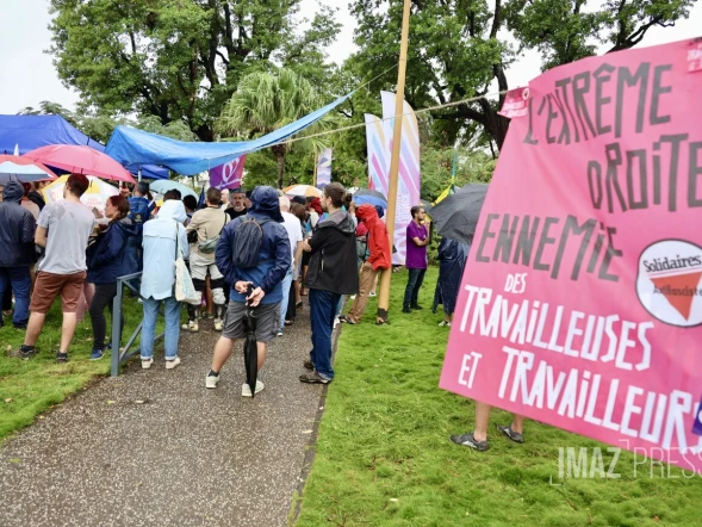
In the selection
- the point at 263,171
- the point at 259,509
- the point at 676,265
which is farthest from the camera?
the point at 263,171

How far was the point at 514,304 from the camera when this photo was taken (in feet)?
7.56

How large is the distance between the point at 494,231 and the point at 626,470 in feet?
7.66

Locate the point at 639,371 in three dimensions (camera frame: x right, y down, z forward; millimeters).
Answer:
(1092, 408, 1904)

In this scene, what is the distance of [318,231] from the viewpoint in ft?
16.3

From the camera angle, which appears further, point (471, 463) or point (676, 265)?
point (471, 463)

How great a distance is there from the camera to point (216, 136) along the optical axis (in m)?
22.8

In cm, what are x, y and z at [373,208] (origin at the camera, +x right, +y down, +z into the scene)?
(32, -77, 711)

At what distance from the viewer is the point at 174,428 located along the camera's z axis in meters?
3.98

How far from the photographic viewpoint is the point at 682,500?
126 inches

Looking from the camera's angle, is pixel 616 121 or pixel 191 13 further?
pixel 191 13

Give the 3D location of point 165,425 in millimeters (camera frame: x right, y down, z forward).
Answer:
(-1448, 1260, 4031)

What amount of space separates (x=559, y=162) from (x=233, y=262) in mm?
2945

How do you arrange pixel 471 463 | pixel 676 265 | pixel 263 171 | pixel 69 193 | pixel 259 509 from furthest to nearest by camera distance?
pixel 263 171, pixel 69 193, pixel 471 463, pixel 259 509, pixel 676 265

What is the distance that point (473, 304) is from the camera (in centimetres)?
243

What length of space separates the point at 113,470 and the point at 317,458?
1.32 meters

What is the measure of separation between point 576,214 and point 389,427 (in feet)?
8.55

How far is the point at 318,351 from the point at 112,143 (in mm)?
3975

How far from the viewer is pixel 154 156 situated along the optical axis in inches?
248

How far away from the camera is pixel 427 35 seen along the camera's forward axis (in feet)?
55.5

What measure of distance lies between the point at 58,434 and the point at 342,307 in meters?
5.52

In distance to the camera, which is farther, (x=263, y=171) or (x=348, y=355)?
(x=263, y=171)

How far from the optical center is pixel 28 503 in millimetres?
2971
